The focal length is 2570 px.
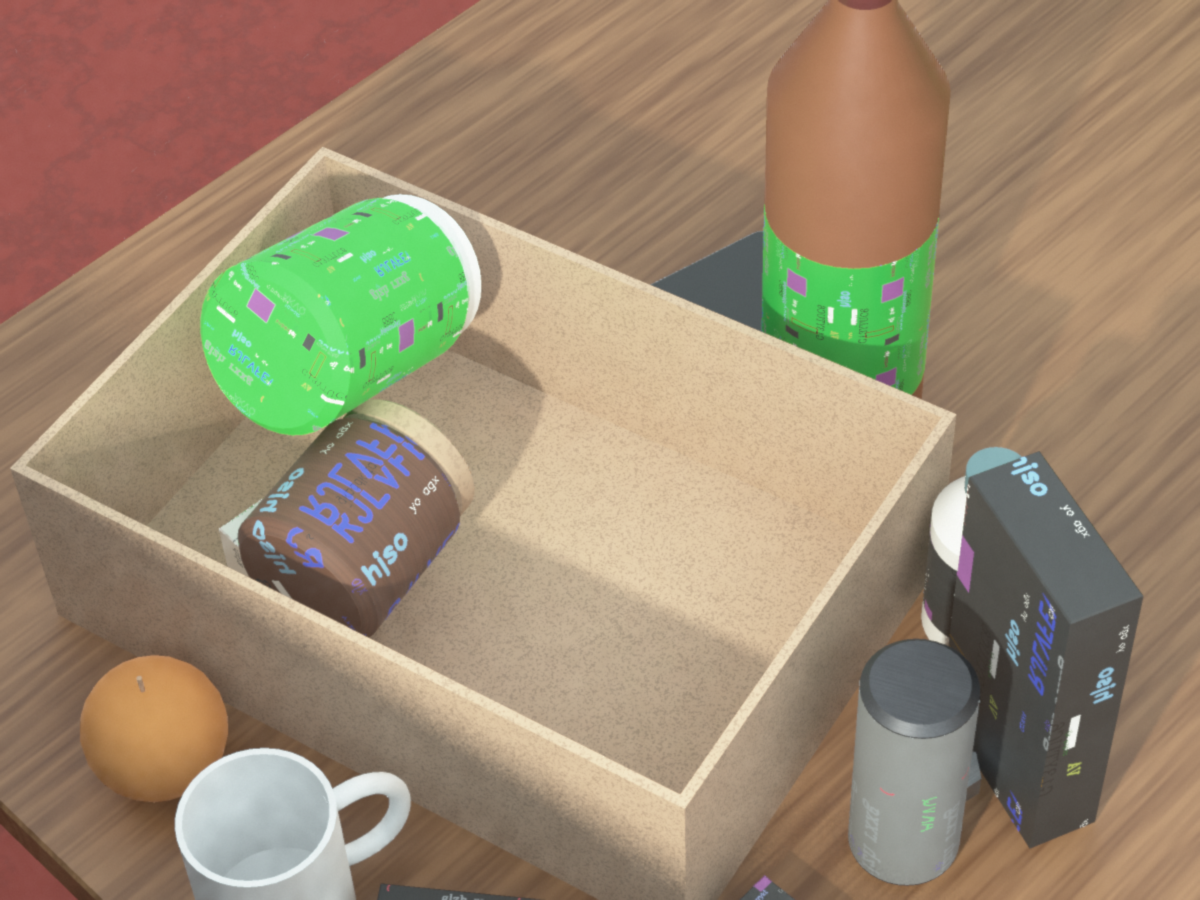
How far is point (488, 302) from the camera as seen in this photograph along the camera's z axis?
54.83 inches

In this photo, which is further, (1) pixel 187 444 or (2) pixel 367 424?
(1) pixel 187 444

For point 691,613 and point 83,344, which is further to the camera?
point 83,344

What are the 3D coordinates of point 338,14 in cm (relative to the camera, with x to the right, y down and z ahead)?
(-27.8, -46.2, 272.8)

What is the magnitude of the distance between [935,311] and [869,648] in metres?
0.26

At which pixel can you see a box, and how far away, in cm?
(1041, 644), 112.8 cm

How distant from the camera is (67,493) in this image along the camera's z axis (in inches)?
48.68

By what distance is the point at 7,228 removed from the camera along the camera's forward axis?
2.54 meters

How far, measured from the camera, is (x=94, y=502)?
123.2 cm

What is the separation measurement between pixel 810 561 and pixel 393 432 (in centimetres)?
23.5

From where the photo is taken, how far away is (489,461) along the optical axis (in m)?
1.39

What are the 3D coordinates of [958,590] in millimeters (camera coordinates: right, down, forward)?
(168, 66, 1204)

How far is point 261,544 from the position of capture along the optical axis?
124.6 cm

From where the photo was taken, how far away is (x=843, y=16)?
118.5cm

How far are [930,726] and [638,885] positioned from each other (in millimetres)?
165

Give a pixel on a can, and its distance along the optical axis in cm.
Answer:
(912, 760), 113.3 cm

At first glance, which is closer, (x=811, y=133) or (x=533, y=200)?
(x=811, y=133)

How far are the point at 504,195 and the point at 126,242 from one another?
0.736 ft

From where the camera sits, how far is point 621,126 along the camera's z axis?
1.56 meters
